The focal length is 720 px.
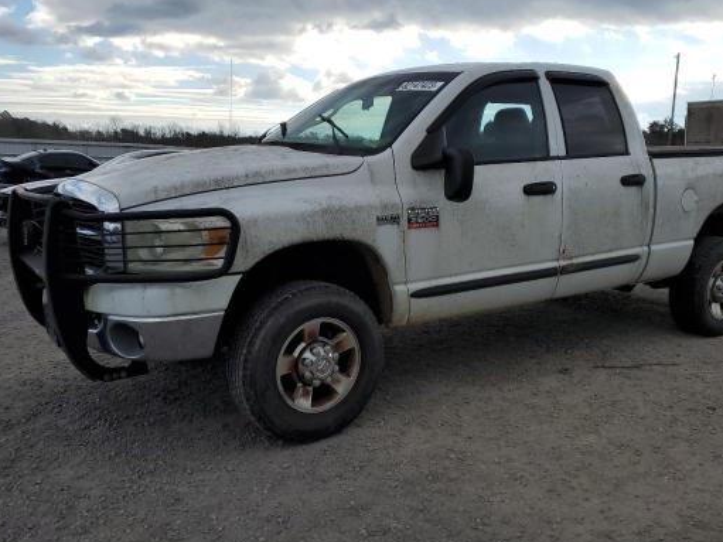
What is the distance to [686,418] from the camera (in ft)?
13.1

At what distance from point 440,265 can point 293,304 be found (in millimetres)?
949

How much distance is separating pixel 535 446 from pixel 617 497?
1.95 feet

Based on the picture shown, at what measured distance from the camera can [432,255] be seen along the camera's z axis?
4.04 m

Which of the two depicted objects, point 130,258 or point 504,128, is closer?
point 130,258

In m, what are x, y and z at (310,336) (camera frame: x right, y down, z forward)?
(-0.25, 0.33, 3.65)

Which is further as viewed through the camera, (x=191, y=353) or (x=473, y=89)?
(x=473, y=89)

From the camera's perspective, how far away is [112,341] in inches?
138

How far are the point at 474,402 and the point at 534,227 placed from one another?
1122 millimetres

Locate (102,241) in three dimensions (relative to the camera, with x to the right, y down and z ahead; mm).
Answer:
(-1197, -138, 3411)

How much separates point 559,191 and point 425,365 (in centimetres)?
152

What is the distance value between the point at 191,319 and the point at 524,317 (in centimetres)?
366

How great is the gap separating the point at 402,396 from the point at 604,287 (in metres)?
1.65

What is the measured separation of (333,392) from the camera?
3.80 meters

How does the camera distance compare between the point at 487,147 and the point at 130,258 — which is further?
the point at 487,147

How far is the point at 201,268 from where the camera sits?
3.39 metres

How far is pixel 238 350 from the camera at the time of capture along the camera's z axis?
3.54m

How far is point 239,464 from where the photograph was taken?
11.8ft

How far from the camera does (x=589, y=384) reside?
4596 millimetres

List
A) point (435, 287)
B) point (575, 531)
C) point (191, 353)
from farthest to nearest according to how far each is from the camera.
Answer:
point (435, 287)
point (191, 353)
point (575, 531)

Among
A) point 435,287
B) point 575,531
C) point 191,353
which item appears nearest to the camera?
point 575,531

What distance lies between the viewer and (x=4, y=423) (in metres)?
4.20

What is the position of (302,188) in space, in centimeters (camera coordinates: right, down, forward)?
(-30, -41, 367)
